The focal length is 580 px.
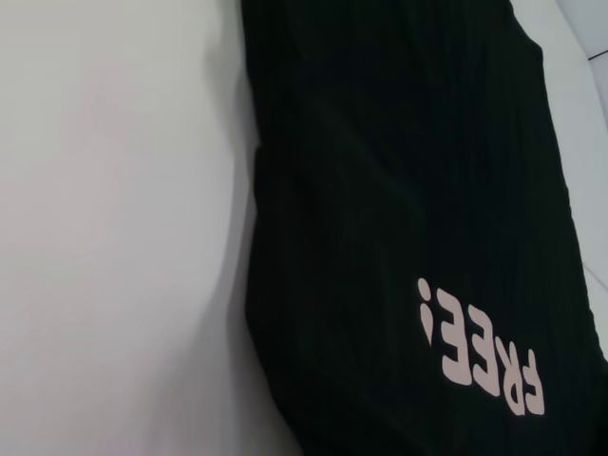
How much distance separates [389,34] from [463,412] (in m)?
0.244

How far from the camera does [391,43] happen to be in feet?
1.279

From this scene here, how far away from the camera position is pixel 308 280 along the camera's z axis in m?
0.230

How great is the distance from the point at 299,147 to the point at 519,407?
253mm

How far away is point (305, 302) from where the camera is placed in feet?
0.734

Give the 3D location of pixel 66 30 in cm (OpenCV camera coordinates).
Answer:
(-7.6, -6.6, 19.2)

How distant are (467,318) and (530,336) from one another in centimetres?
10.7

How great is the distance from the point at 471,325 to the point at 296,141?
0.626 ft

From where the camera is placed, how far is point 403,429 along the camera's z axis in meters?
0.263

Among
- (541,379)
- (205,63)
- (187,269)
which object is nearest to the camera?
(187,269)

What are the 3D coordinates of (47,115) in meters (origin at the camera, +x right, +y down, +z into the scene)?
(-0.076, -0.035, 0.177)

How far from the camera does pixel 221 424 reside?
0.193 meters

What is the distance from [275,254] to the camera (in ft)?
0.734

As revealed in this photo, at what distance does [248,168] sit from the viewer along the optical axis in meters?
0.243

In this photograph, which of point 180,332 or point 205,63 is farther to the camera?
point 205,63

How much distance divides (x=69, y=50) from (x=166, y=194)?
0.182 ft

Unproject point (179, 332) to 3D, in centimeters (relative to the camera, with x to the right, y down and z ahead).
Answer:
(-3.9, 3.3, 19.0)

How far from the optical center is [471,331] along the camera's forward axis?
14.21 inches

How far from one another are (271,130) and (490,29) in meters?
0.430

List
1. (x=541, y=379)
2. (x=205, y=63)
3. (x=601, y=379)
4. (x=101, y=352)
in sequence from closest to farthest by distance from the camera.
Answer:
(x=101, y=352) < (x=205, y=63) < (x=541, y=379) < (x=601, y=379)

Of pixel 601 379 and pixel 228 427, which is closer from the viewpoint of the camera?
pixel 228 427

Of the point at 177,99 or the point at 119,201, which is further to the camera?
the point at 177,99

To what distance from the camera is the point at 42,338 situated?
15.5 cm
